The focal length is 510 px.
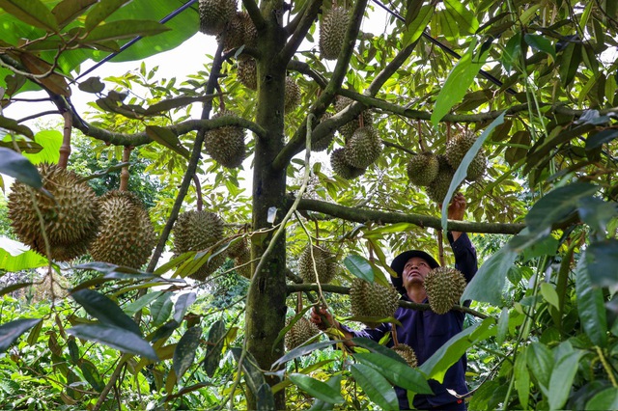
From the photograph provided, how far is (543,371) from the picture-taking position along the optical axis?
423mm

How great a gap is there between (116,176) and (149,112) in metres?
12.8

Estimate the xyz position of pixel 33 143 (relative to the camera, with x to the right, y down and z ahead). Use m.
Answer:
(-0.44, -0.10, 0.81)

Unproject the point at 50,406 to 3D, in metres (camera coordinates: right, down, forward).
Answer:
(-1.25, 0.98, 2.47)

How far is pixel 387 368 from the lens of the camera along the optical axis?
1.87ft

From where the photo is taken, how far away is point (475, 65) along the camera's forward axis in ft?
2.64

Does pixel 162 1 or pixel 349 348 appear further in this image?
pixel 162 1

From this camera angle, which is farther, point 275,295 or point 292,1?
point 292,1

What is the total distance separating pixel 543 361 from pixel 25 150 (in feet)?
2.83

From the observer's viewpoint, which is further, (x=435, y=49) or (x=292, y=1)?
(x=435, y=49)

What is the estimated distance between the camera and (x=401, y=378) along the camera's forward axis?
0.56m

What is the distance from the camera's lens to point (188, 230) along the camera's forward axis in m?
1.46

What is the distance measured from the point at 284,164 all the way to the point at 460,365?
145 centimetres

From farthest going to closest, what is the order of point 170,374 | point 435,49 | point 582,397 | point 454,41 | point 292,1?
point 435,49
point 292,1
point 454,41
point 170,374
point 582,397

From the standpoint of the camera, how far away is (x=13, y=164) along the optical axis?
0.43m

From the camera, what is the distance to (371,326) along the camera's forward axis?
3.88 ft

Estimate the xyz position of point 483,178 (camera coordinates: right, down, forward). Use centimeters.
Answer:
(86, -13, 250)

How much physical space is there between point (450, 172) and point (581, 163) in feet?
4.45

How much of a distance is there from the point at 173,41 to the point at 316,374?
5.00ft

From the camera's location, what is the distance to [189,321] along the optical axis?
89 cm

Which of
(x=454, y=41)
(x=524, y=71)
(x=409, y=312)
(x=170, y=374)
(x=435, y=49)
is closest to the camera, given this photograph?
(x=524, y=71)

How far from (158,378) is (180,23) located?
4.92ft

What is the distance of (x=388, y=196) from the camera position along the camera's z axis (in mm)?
2607
